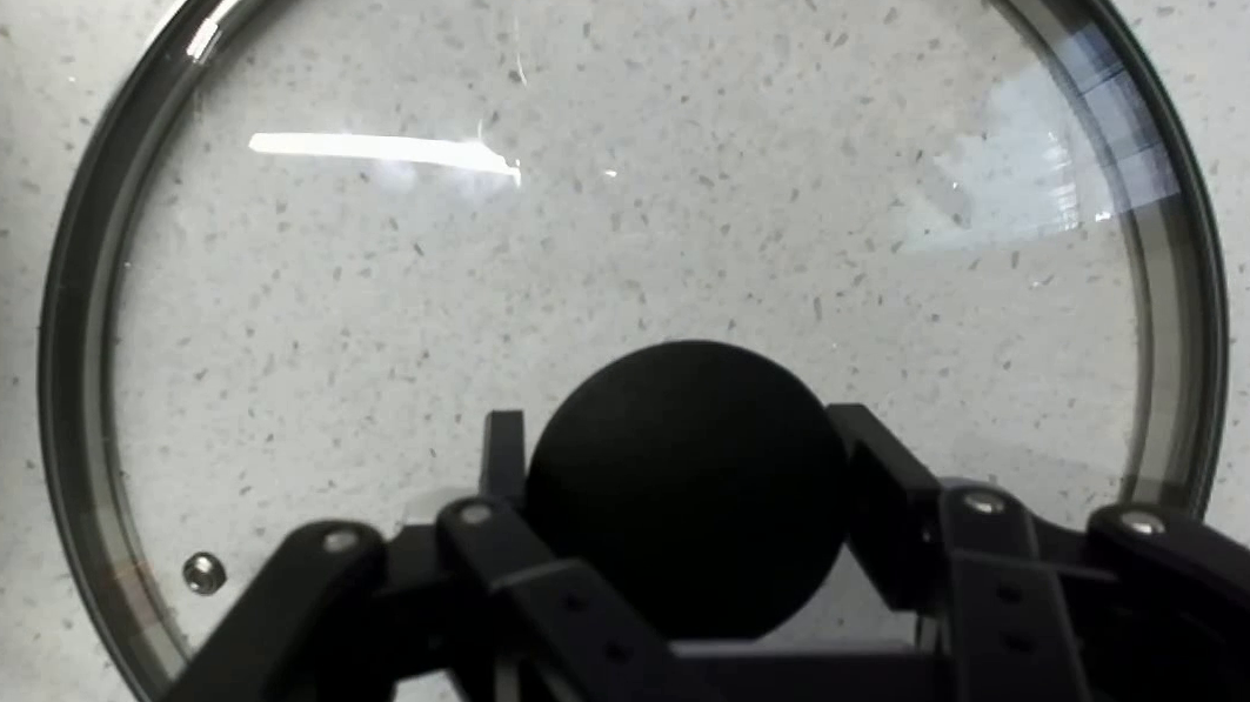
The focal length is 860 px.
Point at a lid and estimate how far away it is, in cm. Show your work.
Position in the image: (472, 168)
Edges: (44, 353), (1187, 148)
Size in the image = √((1187 − 44)² + (353 − 148)²) = 1161 px
Actual size ≈ 27.9 cm
Depth = focal length × actual size ÷ size in the image = 860 × 27.9 ÷ 1161 = 20.7 cm
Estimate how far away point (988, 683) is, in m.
0.079
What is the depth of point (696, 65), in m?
0.202
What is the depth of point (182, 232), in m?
0.205
